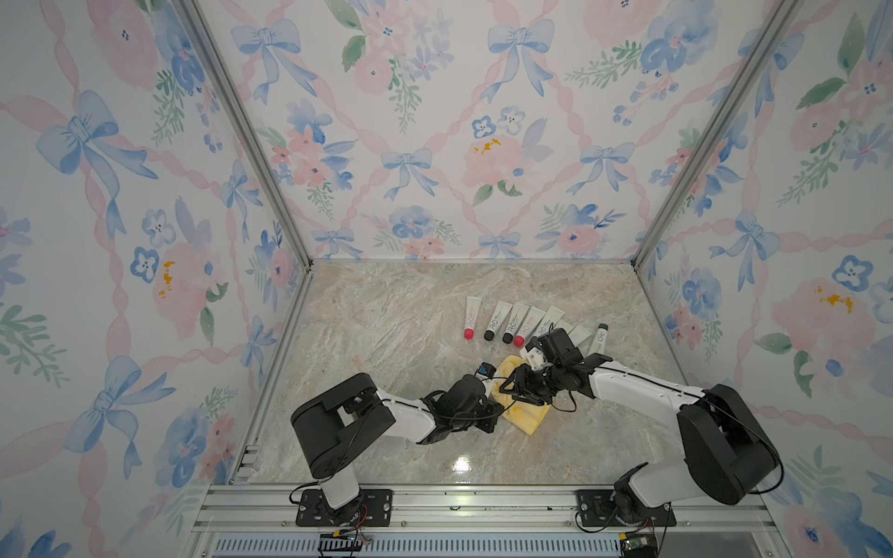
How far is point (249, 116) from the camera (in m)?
0.878
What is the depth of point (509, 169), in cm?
100.7
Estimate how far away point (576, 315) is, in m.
1.092
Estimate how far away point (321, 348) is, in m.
1.012
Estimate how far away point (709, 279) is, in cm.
93.2
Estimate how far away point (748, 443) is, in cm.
45.5
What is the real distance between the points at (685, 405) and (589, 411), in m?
0.441
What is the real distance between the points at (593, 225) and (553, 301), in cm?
29.0
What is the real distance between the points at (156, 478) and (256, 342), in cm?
38.3
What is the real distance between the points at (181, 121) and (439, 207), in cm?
64.9
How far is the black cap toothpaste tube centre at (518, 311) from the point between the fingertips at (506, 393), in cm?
30.1
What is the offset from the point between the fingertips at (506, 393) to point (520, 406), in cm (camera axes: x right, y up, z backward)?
3.5, -3.4, 0.0
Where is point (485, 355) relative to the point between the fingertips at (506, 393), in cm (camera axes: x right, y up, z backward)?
-4.0, 7.1, -13.2
